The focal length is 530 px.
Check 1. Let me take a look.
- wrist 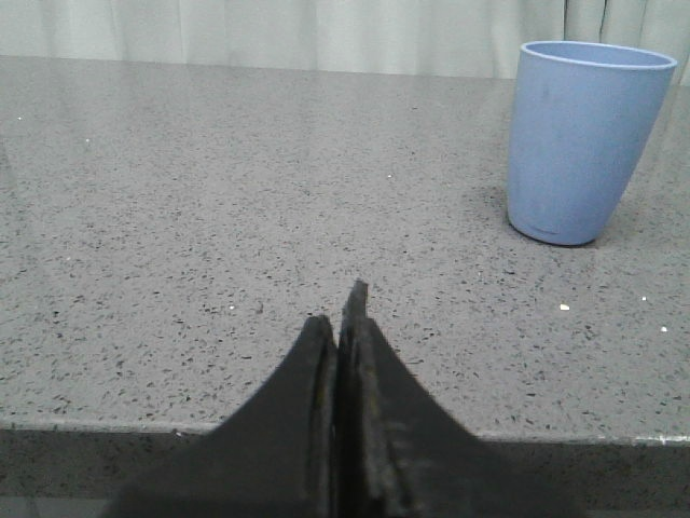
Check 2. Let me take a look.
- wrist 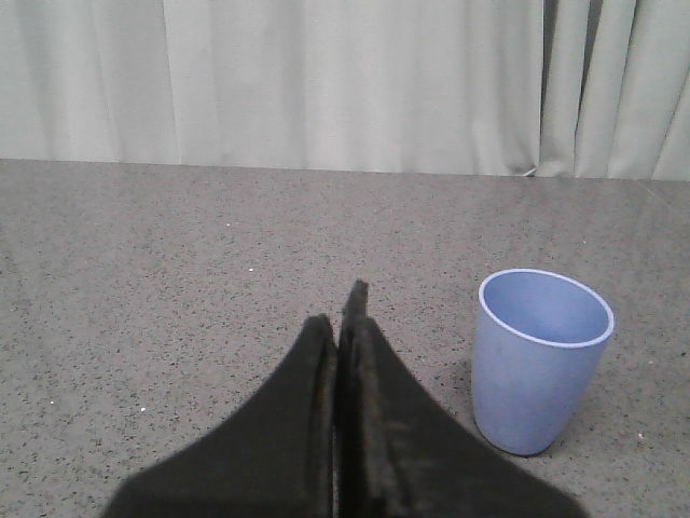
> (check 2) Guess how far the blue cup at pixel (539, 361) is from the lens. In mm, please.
301 mm.
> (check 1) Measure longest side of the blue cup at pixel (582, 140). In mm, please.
120 mm.
